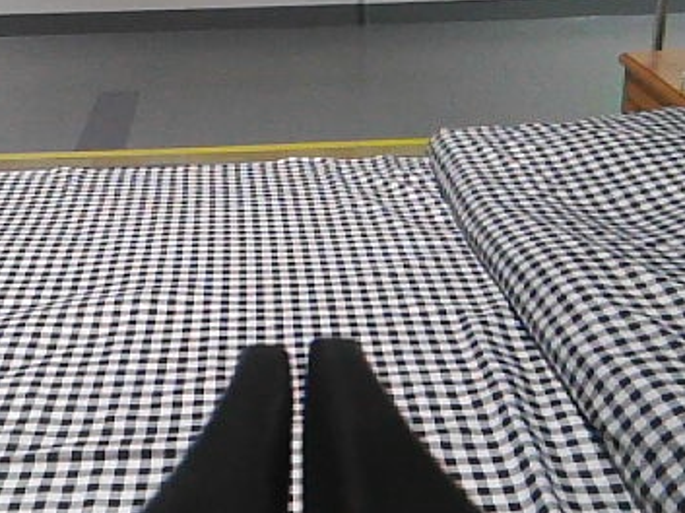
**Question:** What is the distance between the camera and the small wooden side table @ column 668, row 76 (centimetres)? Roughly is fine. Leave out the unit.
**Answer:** 196

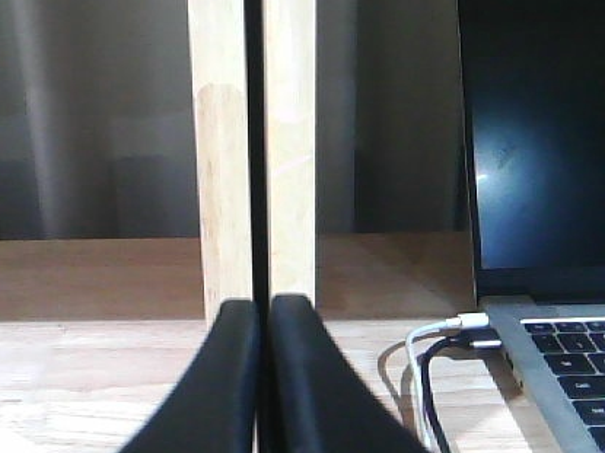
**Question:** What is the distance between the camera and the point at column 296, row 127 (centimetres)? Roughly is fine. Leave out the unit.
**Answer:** 19

